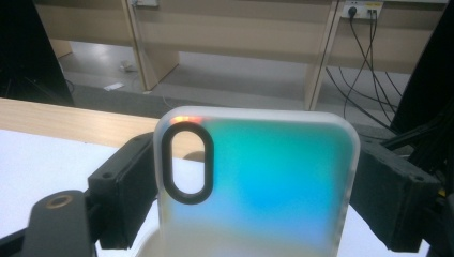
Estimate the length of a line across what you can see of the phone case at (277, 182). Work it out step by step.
Real size: about 6.6 cm
Edge pixels: (157, 182), (351, 182)
Apparent size = 351 - 157 = 194 px
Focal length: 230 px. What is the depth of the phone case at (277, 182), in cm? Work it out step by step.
Depth = focal length * real size / apparent size = 230 * 6.6 / 194 = 7.8 cm
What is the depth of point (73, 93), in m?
1.705
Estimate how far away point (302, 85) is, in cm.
185.3
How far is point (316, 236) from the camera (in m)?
0.086
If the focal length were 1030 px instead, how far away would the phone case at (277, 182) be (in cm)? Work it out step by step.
Depth = focal length * real size / apparent size = 1030 * 6.6 / 194 = 35.0 cm
